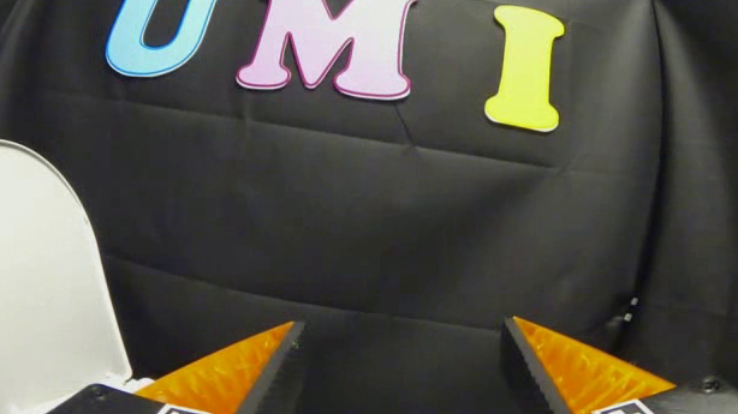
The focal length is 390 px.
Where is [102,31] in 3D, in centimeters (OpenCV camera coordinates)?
(-76.4, -51.9, 80.4)

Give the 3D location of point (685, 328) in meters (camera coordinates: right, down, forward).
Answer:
(0.742, 0.370, 0.680)

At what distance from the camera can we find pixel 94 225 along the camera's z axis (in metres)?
0.75

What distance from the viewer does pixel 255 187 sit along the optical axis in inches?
29.07

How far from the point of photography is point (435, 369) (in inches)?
27.27

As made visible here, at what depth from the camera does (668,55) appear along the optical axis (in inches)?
30.33

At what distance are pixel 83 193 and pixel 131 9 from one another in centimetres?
57.7

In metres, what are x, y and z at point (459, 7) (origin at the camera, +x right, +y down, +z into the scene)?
(0.199, -0.518, 0.770)

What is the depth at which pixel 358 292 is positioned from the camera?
712 mm

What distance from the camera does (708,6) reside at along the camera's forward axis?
597 millimetres

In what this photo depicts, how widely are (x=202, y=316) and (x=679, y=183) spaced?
3.702 feet

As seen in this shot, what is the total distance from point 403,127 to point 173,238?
530 mm

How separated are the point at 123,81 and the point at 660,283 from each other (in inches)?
56.50

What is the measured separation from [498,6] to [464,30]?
130 mm

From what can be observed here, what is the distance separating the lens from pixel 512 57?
29.95 inches

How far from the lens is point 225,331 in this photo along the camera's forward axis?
2.318 ft

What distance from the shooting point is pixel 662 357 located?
0.70m

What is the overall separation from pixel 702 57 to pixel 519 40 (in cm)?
54.2
